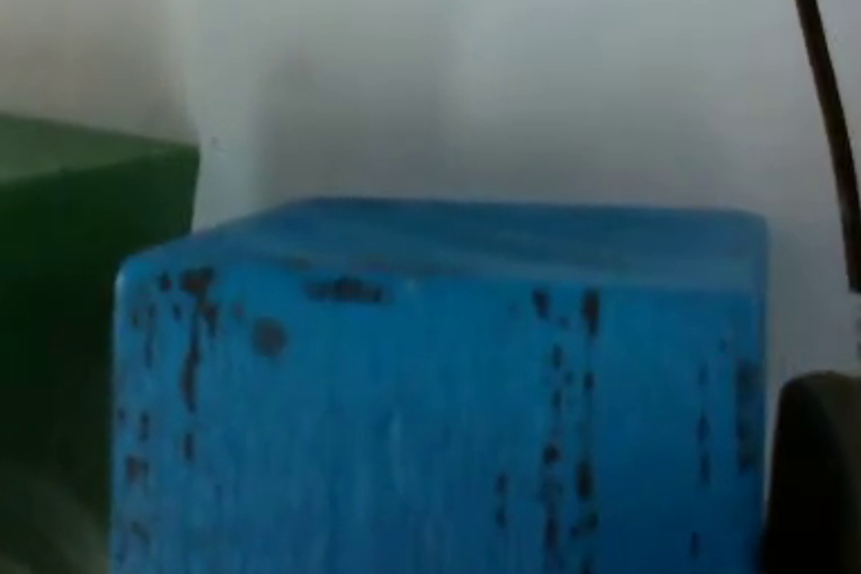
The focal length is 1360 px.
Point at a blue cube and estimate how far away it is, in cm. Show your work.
Pixel: (384, 400)
Edge pixels: (115, 401), (763, 401)
Size in pixels = 763 − 115 = 648 px
Actual size ≈ 4.8 cm
Depth = focal length × actual size ÷ size in pixels = 1360 × 4.8 ÷ 648 = 10.1 cm
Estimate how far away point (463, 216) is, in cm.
13.7
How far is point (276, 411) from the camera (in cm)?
10.1
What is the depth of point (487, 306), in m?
0.098
